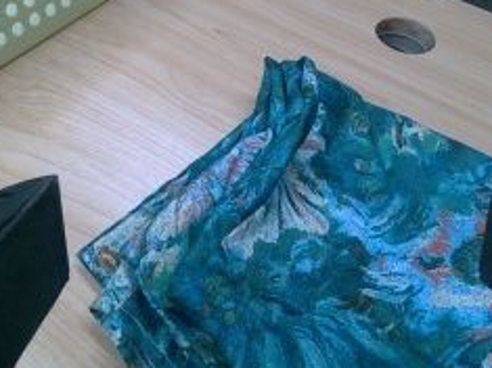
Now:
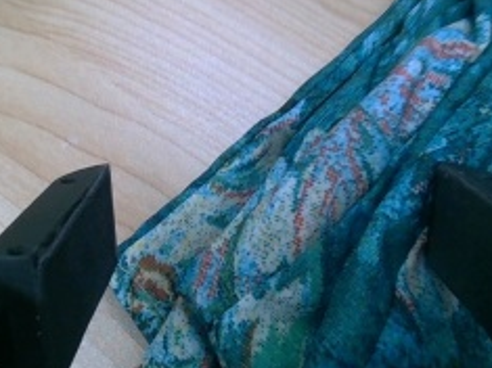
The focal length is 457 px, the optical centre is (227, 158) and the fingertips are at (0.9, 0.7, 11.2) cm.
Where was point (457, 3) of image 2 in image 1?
[264, 123]
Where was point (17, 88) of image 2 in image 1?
[32, 166]
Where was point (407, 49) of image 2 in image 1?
[236, 144]
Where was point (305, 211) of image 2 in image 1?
[180, 213]
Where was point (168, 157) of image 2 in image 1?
[118, 203]
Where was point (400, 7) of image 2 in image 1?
[243, 125]
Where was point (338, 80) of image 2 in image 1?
[208, 161]
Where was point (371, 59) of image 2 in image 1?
[225, 150]
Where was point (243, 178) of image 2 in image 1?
[157, 209]
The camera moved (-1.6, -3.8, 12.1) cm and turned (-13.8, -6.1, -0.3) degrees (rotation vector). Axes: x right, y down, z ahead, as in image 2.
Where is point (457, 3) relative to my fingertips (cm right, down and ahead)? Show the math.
In image 1: (264, 123)
Lens distortion: small
Without the rotation = (264, 123) rotated by (13.8, 6.1, 0.3) degrees = (317, 7)
Shift in x = 317 - 457 = -140 px
Pixels from centre = 317 - 227 = 90 px
Depth = (focal length * move right - pixels from centre * move ahead) / shift = (457 * (-1.6) - 90 * 12.1) / (-140) = (-731.2 - 1089) / (-140) = -1820.2 / (-140) = 13.0 cm
Right of the camera = (x - centre x) * depth / focal length = (457 - 227) * 13.0 / 457 = 6.5 cm
Down from the camera = (y - centre y) * depth / focal length = (3 - 158) * 13.0 / 457 = -4.4 cm
Offset = (right, down, depth) - fingertips = (6.5, -4.4, 13.0) - (0.9, 0.7, 11.2) = (5.6, -5.1, 1.8) cm
If I closed now, would that point be between the fingertips? no
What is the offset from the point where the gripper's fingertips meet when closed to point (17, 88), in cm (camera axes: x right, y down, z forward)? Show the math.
In image 1: (32, 166)
Lens distortion: small
Without the rotation = (32, 166) rotated by (13.8, 6.1, 0.3) degrees = (84, 55)
Shift in x = 84 - 17 = 67 px
Pixels from centre = 84 - 227 = -143 px
Depth = (focal length * move right - pixels from centre * move ahead) / shift = (457 * (-1.6) - (-143) * 12.1) / 67 = (-731.2 - (-1730.3)) / 67 = 999.1 / 67 = 14.9 cm
Right of the camera = (x - centre x) * depth / focal length = (17 - 227) * 14.9 / 457 = -6.8 cm
Down from the camera = (y - centre y) * depth / focal length = (88 - 158) * 14.9 / 457 = -2.3 cm
Offset = (right, down, depth) - fingertips = (-6.8, -2.3, 14.9) - (0.9, 0.7, 11.2) = (-7.7, -3.0, 3.7) cm
If I closed now, would that point be between the fingertips? no
